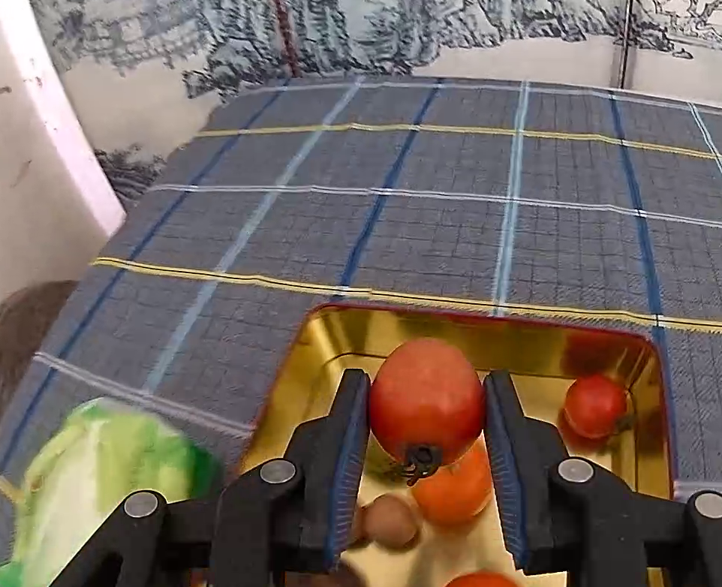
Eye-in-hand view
How far away from the viewer does the round red tomato at 426,400 sit?
~3.9 inches
Judge whether the gold-lined red toffee tin at 483,329 lies more than 5 inches away from the camera. (Y/N)
Y
State how much farther from the camera the point at 66,109 is than the point at 135,288.
~15.0 inches
From the camera, how far is the point at 660,383?
~6.7 inches
Which of these is closer to the viewer: the point at 113,278 or the point at 127,430?
the point at 127,430
What is the depth value of the point at 82,441?
~7.7 inches
If you stretched a string from the round red tomato at 426,400 straight to the gold-lined red toffee tin at 483,329, how long would it be?
~4.9 inches
depth of the point at 293,397
~8.7 inches
